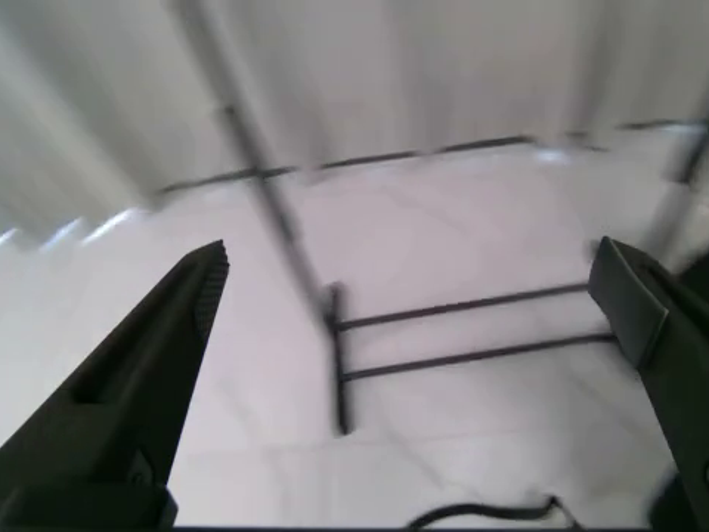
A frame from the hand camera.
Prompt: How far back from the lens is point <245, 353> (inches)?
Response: 49.3 inches

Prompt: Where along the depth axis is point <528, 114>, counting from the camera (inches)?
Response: 56.8 inches

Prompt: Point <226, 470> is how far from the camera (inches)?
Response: 42.7 inches

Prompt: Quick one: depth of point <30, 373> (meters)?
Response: 1.331 meters

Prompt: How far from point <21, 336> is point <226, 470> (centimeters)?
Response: 79.4 centimeters

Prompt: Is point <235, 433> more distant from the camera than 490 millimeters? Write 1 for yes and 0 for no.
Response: 1

